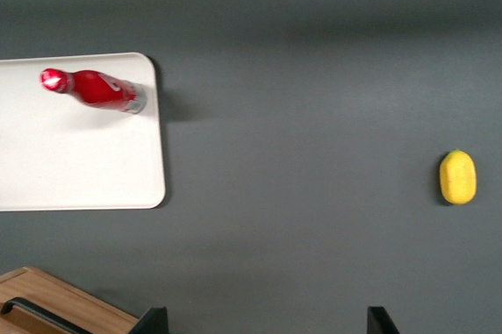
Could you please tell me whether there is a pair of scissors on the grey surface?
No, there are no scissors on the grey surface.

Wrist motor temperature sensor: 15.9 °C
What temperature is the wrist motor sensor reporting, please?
The wrist motor sensor reports 15.9 °C.

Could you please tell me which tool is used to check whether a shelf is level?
A spirit level.

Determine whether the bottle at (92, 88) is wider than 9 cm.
no

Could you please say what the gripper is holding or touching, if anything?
Nothing that can be seen.

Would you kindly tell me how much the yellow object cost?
Sorry, the photo can't show that.

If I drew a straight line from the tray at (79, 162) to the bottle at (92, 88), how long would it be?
20.6 cm

